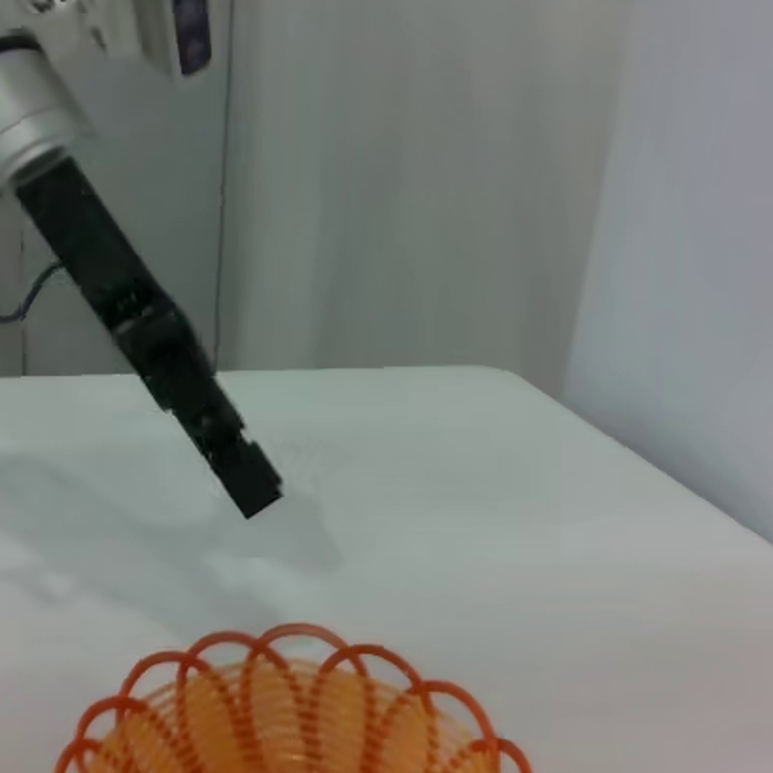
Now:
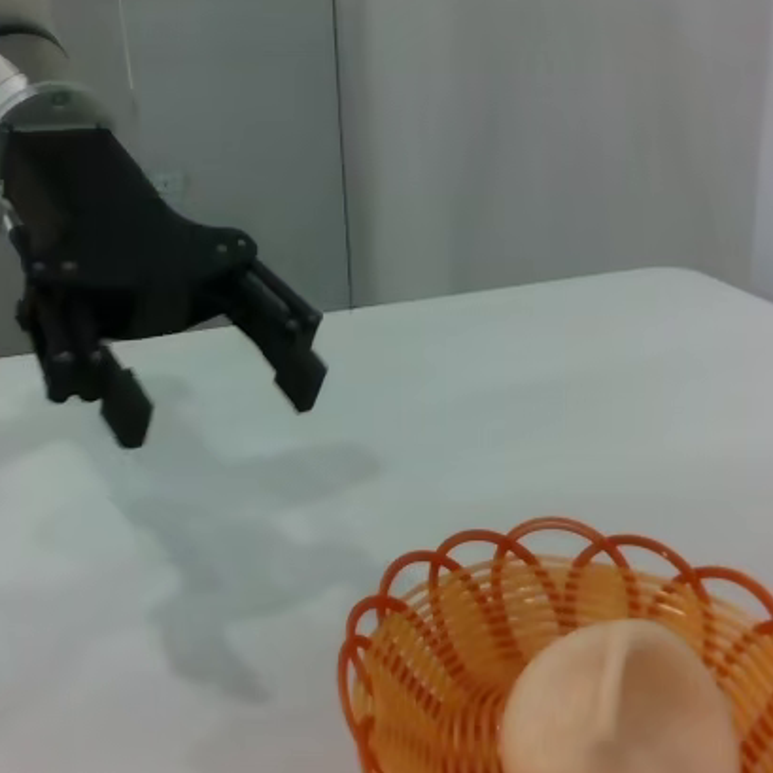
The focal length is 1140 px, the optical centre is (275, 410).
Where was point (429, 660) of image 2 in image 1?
[167, 761]
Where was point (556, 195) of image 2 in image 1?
[408, 284]
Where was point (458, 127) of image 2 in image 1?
[325, 207]
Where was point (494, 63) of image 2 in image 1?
[361, 151]
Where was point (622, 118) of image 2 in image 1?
[470, 220]
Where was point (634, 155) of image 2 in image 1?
[477, 256]
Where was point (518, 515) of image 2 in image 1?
[303, 607]
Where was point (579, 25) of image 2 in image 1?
[438, 127]
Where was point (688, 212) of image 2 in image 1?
[521, 316]
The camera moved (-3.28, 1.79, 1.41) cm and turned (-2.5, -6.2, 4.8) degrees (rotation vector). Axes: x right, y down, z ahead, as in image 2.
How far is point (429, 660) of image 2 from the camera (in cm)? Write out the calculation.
Same point in image 1: (167, 761)
Lens distortion: small
Corrected for the turn = (167, 761) rotated by (2.5, 6.2, -4.8) degrees = (318, 709)
Parallax in x = 318 - 429 = -111 px
Pixels from centre = 318 - 275 = 43 px
Depth = (focal length * move right - pixels from centre * move ahead) / parallax = (1140 * (-3.28) - 43 * 1.41) / (-111) = (-3739.2 - 60.63) / (-111) = -3799.83 / (-111) = 34.2 cm
